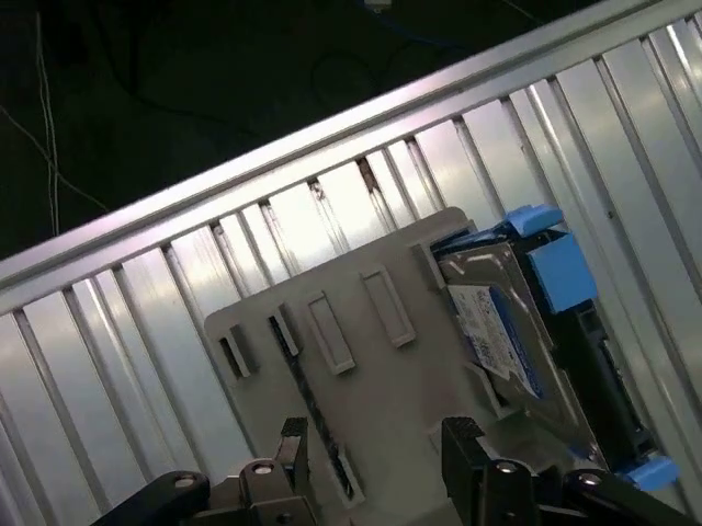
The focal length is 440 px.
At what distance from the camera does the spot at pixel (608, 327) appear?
About 12.9 in.
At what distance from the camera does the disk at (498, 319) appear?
About 8.5 in.
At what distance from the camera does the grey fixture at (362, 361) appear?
About 12.4 in.
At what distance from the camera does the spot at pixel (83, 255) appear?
About 13.0 in.
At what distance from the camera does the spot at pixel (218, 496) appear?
About 4.4 in.
